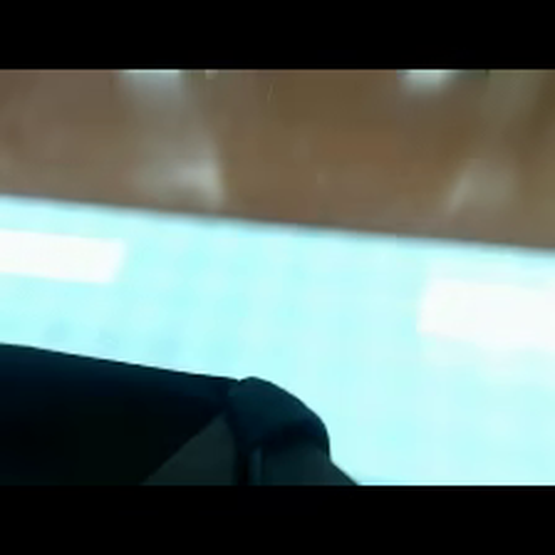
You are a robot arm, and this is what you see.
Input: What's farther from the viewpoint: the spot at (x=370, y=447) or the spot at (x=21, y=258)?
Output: the spot at (x=21, y=258)
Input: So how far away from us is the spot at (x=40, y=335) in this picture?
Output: around 80.7 centimetres
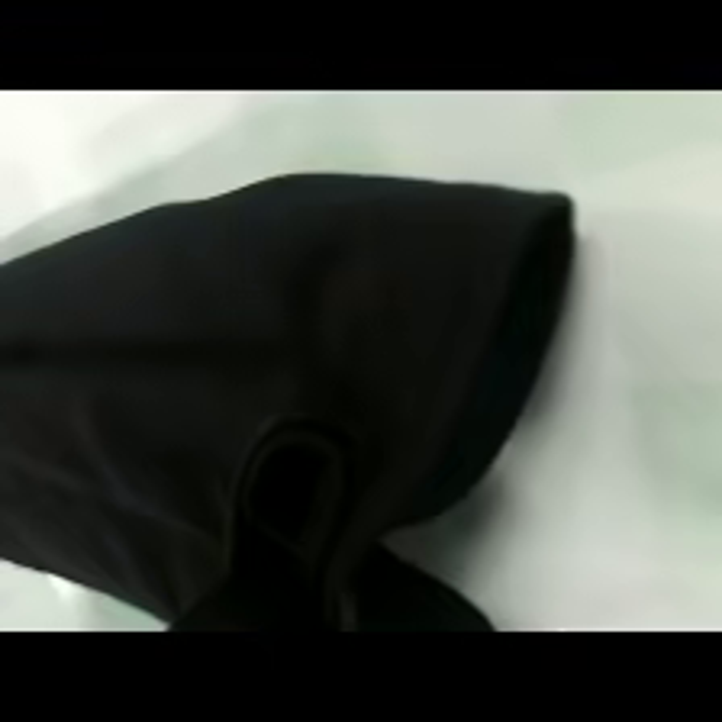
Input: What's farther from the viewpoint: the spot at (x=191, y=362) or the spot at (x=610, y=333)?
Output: the spot at (x=191, y=362)
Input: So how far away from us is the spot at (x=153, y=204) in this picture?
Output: around 23.7 centimetres
